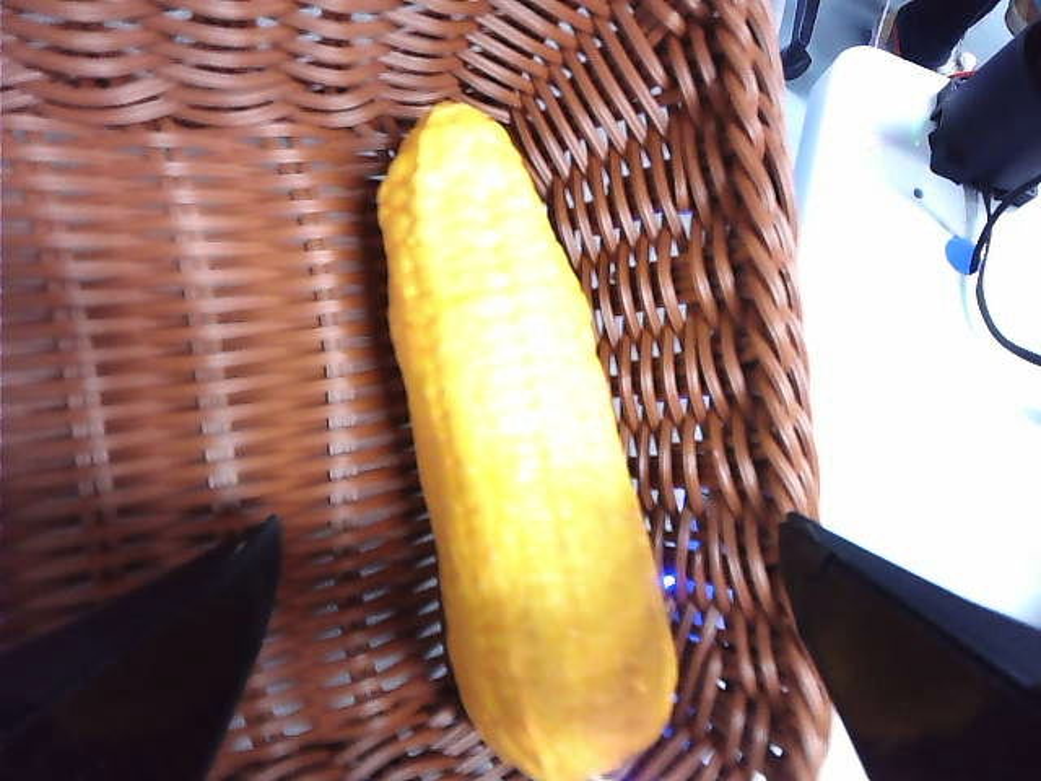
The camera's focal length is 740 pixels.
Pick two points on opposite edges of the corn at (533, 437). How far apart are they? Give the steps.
True size ≈ 4.2 cm
Edge pixels: (419, 463), (614, 419)
Size in the image = sqrt((614 - 419)^2 + (463 - 419)^2) = 200 px
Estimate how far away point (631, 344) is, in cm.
18.2
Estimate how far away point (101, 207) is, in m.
0.15
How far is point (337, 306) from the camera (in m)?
0.17
